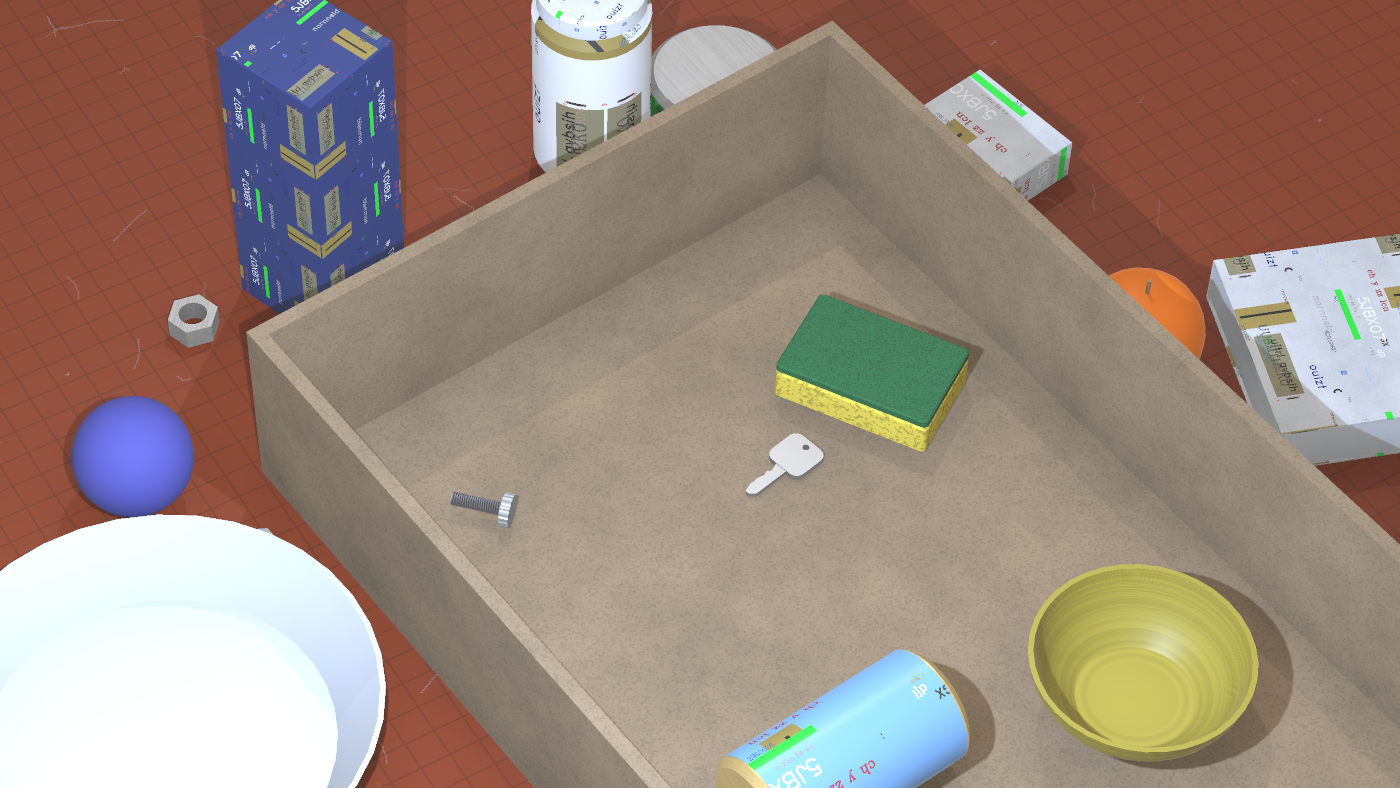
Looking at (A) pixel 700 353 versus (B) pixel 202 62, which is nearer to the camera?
(A) pixel 700 353

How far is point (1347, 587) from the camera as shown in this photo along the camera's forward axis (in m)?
1.96

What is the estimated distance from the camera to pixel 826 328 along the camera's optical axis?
2.12m

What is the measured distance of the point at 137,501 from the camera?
2022 millimetres

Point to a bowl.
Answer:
(1142, 662)

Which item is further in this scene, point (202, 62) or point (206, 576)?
point (202, 62)

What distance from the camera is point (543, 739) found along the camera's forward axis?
1.91m

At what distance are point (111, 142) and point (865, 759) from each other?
65.1 cm

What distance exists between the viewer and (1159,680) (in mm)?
1997

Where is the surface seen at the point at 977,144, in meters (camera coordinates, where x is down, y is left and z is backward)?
(-0.148, -0.165, -2.214)

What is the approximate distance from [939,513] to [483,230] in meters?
0.30

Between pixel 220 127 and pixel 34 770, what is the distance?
47.1 centimetres

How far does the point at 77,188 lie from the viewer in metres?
2.21

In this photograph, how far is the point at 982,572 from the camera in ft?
6.71

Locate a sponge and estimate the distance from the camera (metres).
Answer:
(871, 372), 2.098 metres

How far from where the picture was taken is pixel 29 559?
6.513 ft

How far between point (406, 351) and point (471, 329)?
4.5 cm

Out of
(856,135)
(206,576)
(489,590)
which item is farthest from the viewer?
(856,135)

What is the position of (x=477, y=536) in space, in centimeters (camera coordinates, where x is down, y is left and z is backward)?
(7.9, 12.3, -205.3)
